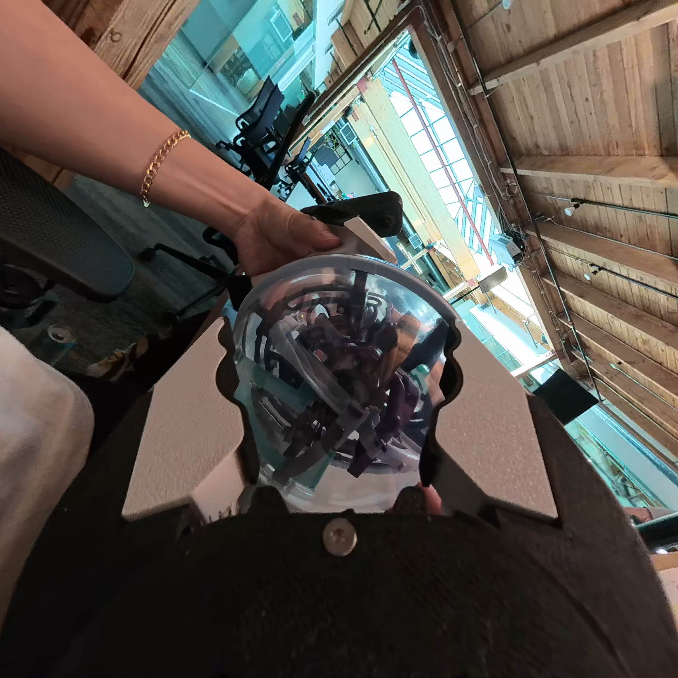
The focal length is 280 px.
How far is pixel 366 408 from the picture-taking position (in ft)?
0.454

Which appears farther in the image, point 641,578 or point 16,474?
point 16,474

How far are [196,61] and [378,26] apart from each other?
9.875 ft

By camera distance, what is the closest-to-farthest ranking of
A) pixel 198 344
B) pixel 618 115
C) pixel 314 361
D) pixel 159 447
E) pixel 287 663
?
pixel 287 663, pixel 159 447, pixel 198 344, pixel 314 361, pixel 618 115

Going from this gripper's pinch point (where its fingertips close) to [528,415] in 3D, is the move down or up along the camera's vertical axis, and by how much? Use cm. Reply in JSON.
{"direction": "down", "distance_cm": 3.5}

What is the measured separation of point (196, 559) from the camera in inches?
1.84

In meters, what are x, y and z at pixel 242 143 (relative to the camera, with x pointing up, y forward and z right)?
(2.046, 2.983, -1.016)

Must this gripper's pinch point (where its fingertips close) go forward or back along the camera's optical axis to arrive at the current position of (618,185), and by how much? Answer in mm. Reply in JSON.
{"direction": "forward", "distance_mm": 3194}

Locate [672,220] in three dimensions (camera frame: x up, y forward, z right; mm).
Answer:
(1256, 3015, 3535)

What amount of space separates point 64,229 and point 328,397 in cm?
26.0

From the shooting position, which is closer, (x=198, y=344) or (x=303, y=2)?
(x=198, y=344)

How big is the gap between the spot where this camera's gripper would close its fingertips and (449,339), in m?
0.059

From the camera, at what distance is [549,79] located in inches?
129.16

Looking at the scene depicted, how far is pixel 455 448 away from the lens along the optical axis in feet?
0.226

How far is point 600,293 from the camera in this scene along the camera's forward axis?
4923mm

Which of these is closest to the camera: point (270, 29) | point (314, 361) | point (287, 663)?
point (287, 663)

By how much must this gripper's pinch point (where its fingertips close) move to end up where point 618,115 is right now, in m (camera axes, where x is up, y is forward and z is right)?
(2.221, 2.694, 2.794)

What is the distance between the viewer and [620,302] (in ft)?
15.167

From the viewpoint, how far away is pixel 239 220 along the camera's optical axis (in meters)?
0.265

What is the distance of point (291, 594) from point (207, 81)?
19.679 feet

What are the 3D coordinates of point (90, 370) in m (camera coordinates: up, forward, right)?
(-0.087, 0.772, -0.674)

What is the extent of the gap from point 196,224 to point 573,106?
4.278m

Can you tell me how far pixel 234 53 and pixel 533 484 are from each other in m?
6.110

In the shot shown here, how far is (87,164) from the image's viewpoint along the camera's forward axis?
8.39 inches

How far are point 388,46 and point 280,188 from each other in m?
2.537

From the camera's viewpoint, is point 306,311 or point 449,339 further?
point 306,311

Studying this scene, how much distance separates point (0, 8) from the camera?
16.3cm
